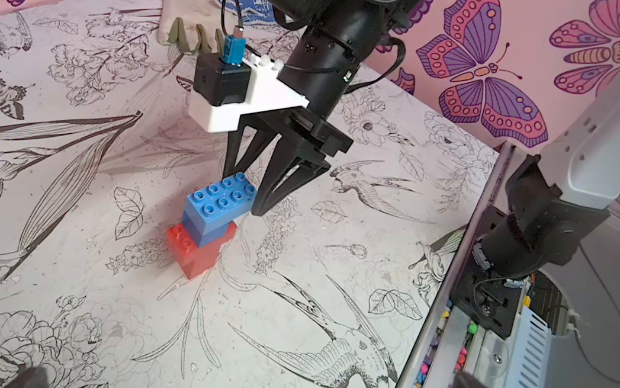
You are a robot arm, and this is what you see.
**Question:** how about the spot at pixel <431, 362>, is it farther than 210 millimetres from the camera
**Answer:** Yes.

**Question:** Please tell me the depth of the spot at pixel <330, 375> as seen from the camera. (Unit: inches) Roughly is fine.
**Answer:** 16 inches.

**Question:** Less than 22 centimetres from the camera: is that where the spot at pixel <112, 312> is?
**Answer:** No.

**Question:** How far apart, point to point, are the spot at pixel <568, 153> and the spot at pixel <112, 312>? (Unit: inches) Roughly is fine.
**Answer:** 18 inches.

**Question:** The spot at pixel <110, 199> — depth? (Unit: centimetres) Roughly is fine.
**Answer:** 42 centimetres.

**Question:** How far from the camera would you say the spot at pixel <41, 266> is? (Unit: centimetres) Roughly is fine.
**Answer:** 35 centimetres.

